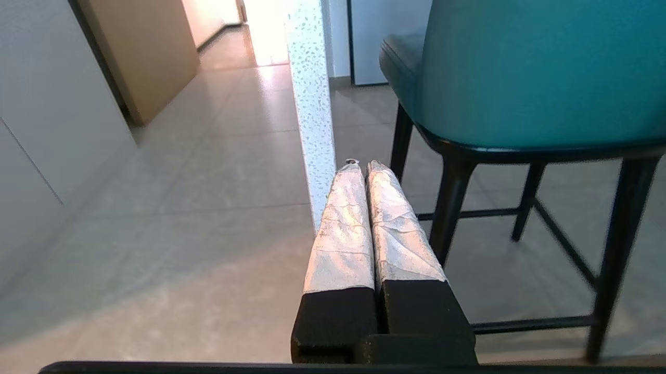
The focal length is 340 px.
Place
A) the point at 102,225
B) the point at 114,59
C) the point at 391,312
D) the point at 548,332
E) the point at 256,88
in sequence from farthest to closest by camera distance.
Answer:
1. the point at 256,88
2. the point at 114,59
3. the point at 102,225
4. the point at 548,332
5. the point at 391,312

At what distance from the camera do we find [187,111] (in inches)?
81.96

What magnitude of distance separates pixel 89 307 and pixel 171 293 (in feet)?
0.756

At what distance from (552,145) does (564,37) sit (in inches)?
5.52

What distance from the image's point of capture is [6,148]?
3.449 ft

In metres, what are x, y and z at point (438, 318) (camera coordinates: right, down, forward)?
(0.022, 0.027, 0.071)

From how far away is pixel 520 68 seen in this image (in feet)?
1.081

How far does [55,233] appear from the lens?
3.928ft

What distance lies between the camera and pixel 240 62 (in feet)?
9.372

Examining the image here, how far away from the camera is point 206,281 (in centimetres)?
99.0

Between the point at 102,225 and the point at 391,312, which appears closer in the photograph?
the point at 391,312

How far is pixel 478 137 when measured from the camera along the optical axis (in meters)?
0.404

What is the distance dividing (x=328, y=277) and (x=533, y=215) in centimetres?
122.5

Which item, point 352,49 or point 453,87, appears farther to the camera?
point 352,49

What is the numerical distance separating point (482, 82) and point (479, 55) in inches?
1.14

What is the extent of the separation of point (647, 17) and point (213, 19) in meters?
3.915

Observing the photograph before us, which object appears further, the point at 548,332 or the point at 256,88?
the point at 256,88

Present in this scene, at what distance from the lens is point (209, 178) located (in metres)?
1.449

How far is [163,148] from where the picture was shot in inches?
67.15

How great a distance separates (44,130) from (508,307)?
160.3 cm

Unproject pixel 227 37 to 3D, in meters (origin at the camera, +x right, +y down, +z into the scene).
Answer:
(-1.192, -1.691, 3.695)

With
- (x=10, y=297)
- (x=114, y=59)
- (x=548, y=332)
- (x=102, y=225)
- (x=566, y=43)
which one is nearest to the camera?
(x=566, y=43)

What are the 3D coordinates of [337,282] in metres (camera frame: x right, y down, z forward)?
(0.001, 0.022, 0.081)
